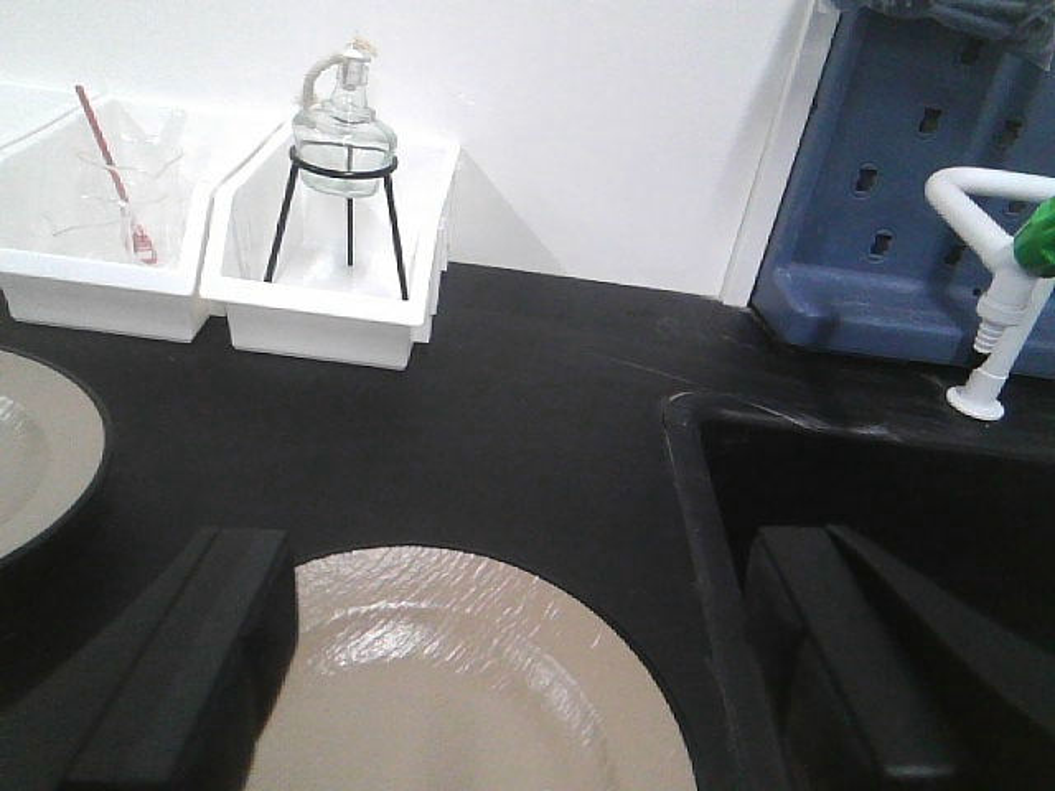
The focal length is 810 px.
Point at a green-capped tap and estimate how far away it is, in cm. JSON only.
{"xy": [1034, 239], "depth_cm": 41.8}
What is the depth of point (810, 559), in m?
0.104
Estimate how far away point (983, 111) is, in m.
0.670
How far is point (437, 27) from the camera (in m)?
0.686
